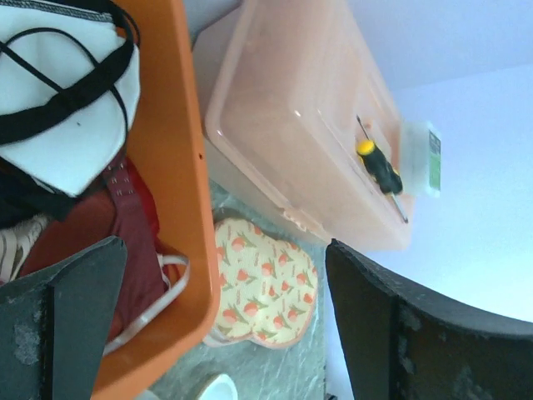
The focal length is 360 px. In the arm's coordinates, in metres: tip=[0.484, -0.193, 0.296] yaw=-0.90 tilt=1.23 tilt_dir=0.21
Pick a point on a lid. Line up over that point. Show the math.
Lid: at (300, 82)
Going straight down, the gripper lands at: (33, 242)
Offset right in the picture ≈ 0.178 m
Offset up in the picture ≈ 0.155 m
Picture right, in the arm's axes = (cos(yaw), sin(yaw)) = (cos(-0.90), sin(-0.90)) = (0.622, -0.783)
Picture up, in the arm's axes = (-sin(yaw), cos(yaw)) = (0.783, 0.622)
Move = offset right × picture right + offset up × picture up = 0.178 × (0.622, -0.783) + 0.155 × (0.783, 0.622) = (0.232, -0.043) m
Goal = tip + move = (0.484, -0.193) + (0.232, -0.043) = (0.716, -0.236) m
Length of the move = √(0.232² + (-0.043)²) = 0.236 m
Lined up to begin with (within 0.02 m)? 0.236 ≥ 0.02, so no
